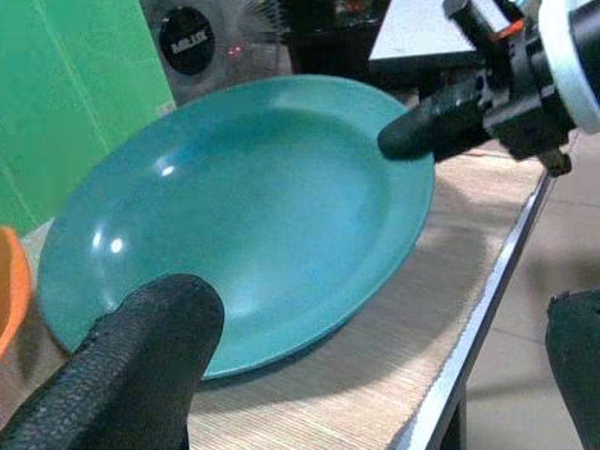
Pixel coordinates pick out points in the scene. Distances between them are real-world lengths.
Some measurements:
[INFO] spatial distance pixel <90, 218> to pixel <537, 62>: 26.5 centimeters
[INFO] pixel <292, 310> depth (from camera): 24.9 centimeters
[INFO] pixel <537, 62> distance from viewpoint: 21.7 centimeters
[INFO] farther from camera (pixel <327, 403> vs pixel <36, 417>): pixel <327, 403>
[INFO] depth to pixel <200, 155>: 36.1 centimeters
